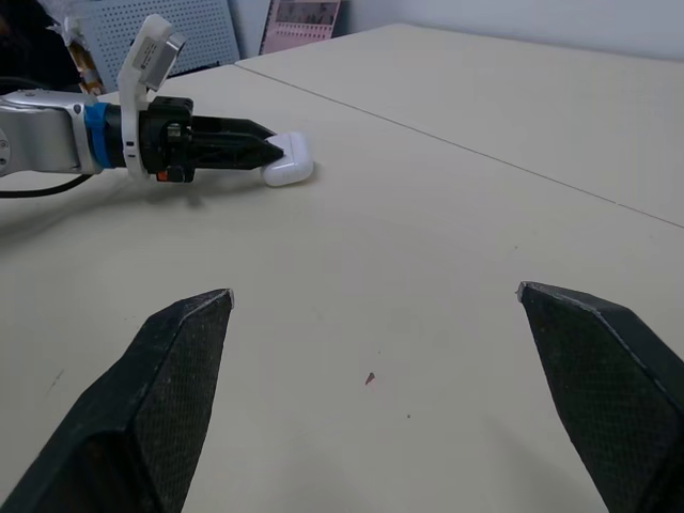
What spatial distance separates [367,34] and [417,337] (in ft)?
2.681

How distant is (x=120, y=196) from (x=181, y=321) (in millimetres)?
329

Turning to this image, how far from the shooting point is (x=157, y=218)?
32.3 cm

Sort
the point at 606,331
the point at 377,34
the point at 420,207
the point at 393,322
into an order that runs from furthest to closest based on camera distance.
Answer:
the point at 377,34 > the point at 420,207 > the point at 393,322 > the point at 606,331

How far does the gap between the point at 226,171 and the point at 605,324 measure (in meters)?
0.356

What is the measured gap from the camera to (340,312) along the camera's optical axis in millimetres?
224

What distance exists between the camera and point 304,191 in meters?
0.340

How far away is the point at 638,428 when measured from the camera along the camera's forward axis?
0.206 feet

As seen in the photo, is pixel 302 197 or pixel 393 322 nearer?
pixel 393 322

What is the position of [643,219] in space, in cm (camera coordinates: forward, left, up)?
(26.4, -19.5, 2.7)

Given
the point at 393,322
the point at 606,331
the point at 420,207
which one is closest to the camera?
the point at 606,331

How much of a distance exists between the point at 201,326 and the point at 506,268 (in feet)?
0.642

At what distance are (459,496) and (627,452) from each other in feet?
0.277

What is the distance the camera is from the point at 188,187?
35.9 centimetres

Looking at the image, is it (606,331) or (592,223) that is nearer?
(606,331)

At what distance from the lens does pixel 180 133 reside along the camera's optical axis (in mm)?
308

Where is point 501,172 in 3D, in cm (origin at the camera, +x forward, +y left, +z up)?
(33.3, -12.9, 7.1)

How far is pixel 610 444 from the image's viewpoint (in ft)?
0.228

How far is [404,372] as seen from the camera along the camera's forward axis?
18.9cm

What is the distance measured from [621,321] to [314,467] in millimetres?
123

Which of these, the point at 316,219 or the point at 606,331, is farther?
the point at 316,219

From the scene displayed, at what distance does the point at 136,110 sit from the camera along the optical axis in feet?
0.968

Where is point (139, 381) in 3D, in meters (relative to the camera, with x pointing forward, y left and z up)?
(0.063, 0.031, -0.018)
